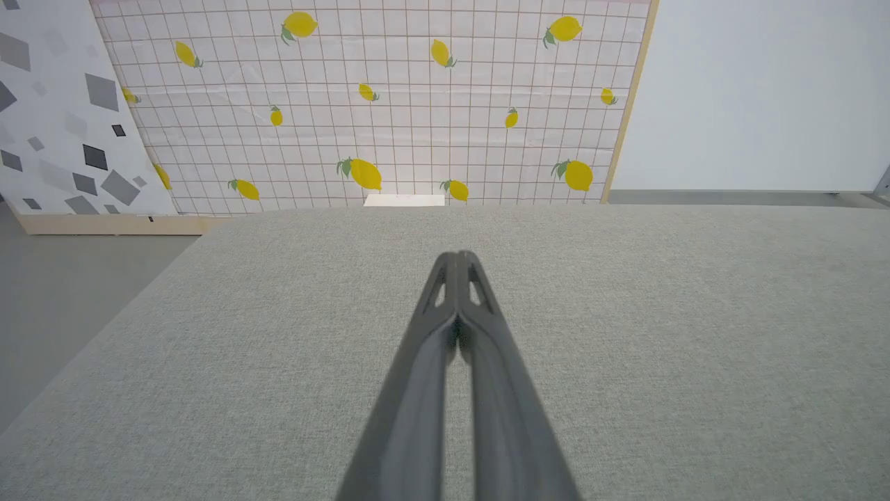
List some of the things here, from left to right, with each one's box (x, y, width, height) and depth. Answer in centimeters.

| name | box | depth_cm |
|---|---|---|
| lemon print backdrop board | [94, 0, 555, 216] | 83.0 |
| white board | [612, 0, 278, 192] | 98.4 |

